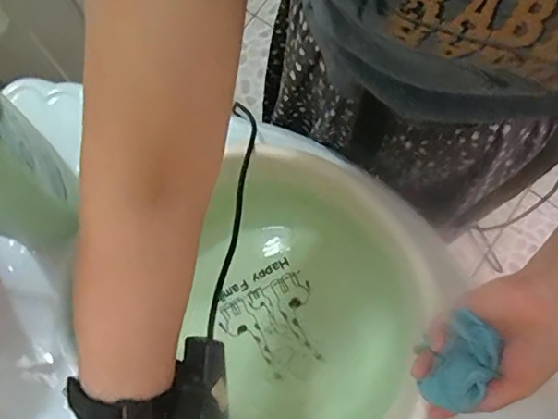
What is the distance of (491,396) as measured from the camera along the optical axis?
36.2 centimetres

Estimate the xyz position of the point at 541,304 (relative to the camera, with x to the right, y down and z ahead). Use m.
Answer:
(0.171, 0.063, 0.344)

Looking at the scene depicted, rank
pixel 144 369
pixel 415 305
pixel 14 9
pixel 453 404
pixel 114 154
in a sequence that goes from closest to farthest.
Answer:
pixel 114 154 < pixel 144 369 < pixel 453 404 < pixel 415 305 < pixel 14 9

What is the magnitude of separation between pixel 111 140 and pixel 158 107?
0.090ft

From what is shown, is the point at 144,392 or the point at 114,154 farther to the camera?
the point at 144,392

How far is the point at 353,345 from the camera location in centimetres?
56.7

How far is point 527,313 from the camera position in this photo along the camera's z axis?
348 mm

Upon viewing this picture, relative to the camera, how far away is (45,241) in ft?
1.67

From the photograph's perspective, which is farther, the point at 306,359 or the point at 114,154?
the point at 306,359

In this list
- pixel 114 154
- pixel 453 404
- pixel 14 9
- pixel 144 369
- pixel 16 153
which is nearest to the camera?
pixel 114 154

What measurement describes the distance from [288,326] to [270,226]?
0.12 m

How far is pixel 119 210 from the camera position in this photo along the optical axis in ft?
0.87

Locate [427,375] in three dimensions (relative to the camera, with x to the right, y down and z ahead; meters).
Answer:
(0.109, 0.122, 0.382)

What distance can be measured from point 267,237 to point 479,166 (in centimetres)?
23.1

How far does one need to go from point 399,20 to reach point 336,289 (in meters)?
0.35

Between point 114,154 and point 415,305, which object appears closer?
point 114,154

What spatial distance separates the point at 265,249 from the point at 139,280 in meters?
0.31

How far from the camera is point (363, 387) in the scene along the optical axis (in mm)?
551

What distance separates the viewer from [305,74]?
0.53m

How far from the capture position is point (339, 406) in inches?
21.73

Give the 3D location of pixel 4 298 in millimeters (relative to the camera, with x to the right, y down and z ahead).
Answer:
(-290, 94, 542)

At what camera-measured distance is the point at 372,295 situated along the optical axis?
1.876ft

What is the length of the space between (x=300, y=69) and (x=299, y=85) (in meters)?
0.03
